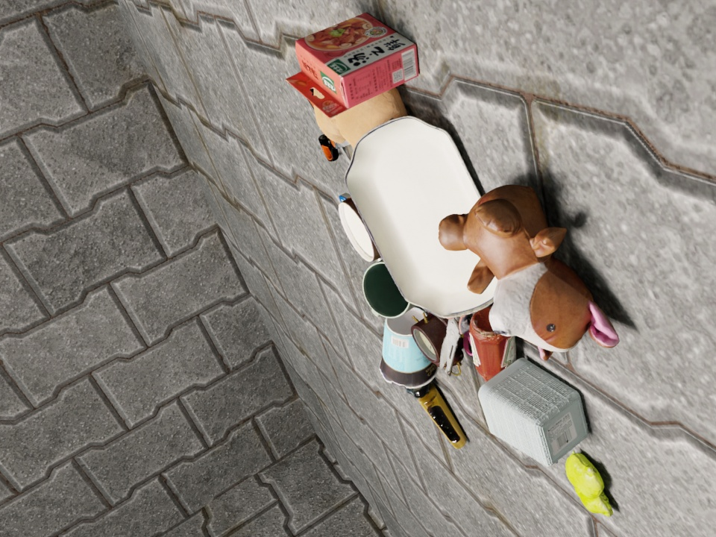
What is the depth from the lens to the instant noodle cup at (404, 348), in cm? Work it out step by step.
Edge pixels: (409, 307), (409, 389)
Actual size parallel to the image plane ~ 14.6 cm
Apparent size = 389 - 307 = 82 px
Focal length ~ 680 px
Depth = focal length * actual size / apparent size = 680 * 14.6 / 82 = 121.1 cm
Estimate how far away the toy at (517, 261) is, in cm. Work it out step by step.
Edge pixels: (506, 185), (604, 347)
Actual size parallel to the image plane ~ 20.1 cm
Apparent size = sqrt((604 - 506)**2 + (347 - 185)**2) = 189 px
Depth = focal length * actual size / apparent size = 680 * 20.1 / 189 = 72.3 cm
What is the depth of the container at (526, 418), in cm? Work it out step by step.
Edge pixels: (486, 382), (580, 442)
Actual size parallel to the image plane ~ 14.8 cm
Apparent size = sqrt((580 - 486)**2 + (442 - 382)**2) = 112 px
Depth = focal length * actual size / apparent size = 680 * 14.8 / 112 = 89.9 cm
